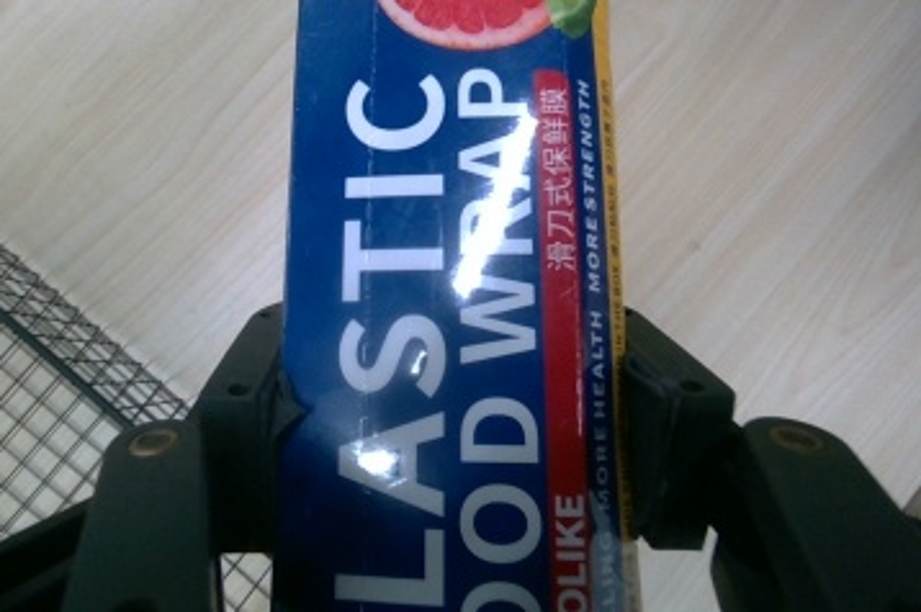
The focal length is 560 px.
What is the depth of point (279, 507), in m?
0.078
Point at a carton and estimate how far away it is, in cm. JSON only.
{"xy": [446, 315], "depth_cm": 7.9}
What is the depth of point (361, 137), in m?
0.084
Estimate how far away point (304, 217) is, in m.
0.084
